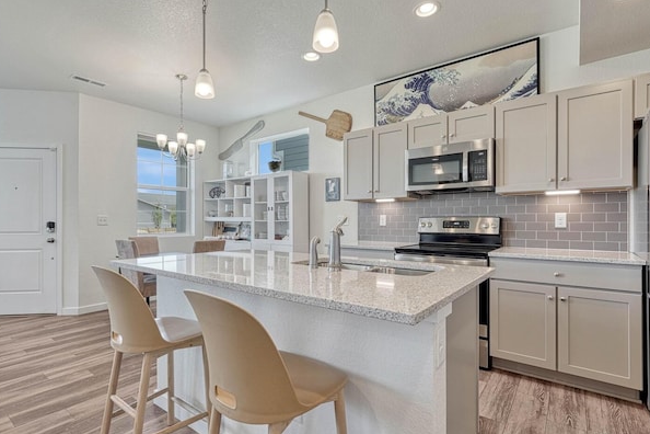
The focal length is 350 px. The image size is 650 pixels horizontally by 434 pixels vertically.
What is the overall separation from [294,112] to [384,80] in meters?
1.45

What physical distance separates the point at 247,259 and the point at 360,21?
2006 mm

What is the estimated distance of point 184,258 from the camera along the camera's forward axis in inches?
85.6

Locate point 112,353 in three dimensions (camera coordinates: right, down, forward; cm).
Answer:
(-190, 121, 311)

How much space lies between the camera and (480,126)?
3034 mm

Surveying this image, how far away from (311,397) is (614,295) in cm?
219

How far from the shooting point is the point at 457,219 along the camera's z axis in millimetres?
3375

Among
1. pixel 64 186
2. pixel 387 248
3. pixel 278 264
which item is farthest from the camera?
pixel 64 186

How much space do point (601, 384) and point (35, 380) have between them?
397 centimetres

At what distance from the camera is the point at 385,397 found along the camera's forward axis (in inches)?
49.6

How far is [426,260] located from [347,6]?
2060mm

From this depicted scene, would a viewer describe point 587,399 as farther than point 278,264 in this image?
Yes

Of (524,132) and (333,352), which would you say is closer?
(333,352)

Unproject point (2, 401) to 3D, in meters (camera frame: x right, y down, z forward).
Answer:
(-2.12, 1.21, 2.28)

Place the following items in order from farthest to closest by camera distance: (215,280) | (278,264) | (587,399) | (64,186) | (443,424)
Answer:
(64,186) → (587,399) → (278,264) → (215,280) → (443,424)

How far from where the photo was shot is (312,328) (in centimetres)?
149

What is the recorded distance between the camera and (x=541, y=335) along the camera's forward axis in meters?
2.54

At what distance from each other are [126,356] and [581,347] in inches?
138

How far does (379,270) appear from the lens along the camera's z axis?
2.02 m

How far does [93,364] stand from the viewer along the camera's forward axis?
9.36 ft

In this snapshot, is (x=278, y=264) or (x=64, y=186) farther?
(x=64, y=186)

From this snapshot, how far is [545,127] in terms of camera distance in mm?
2733

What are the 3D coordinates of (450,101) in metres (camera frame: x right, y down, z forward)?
(1.21, -1.12, 3.43)
